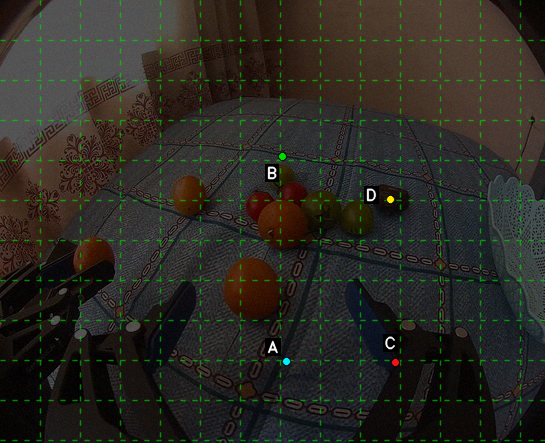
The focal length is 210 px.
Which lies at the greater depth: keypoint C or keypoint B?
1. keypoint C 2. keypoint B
2
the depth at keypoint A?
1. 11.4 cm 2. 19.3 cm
1
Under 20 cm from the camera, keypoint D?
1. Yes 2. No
1
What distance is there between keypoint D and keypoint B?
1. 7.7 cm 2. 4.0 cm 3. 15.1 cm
3
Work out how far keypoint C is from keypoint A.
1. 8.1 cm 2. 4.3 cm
1
